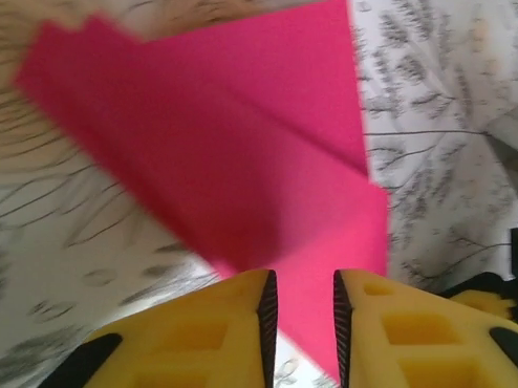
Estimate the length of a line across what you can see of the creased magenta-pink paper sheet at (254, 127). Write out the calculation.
True size ≈ 7.3 cm
Endpoints: (167, 224), (348, 25)
Apparent size = sqrt((348 - 167)^2 + (224 - 25)^2) = 269 px
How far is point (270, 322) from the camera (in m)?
0.075
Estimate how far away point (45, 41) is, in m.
0.077
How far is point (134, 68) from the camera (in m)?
0.085
